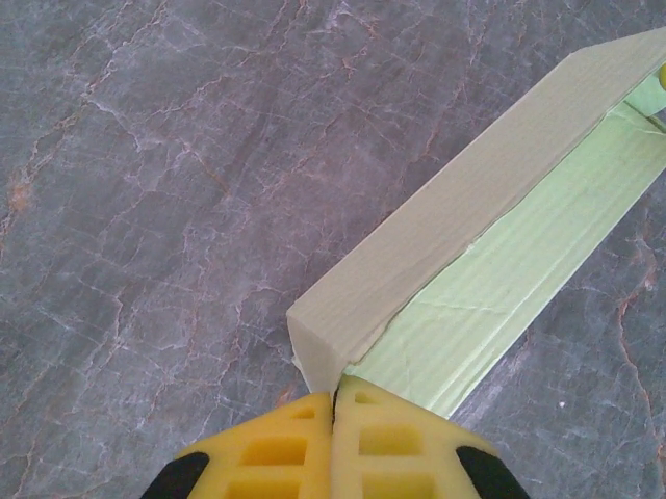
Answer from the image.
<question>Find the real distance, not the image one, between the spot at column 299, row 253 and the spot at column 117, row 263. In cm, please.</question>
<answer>Approximately 9.3 cm.</answer>
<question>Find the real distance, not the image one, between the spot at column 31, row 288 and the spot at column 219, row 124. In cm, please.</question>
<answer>Approximately 12.6 cm.</answer>
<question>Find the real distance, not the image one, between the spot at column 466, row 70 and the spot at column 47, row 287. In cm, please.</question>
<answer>Approximately 27.2 cm.</answer>
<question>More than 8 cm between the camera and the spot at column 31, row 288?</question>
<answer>Yes.</answer>
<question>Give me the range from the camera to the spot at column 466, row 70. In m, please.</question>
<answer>0.264 m or so.</answer>
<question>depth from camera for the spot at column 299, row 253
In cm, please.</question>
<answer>Looks like 22.2 cm.</answer>
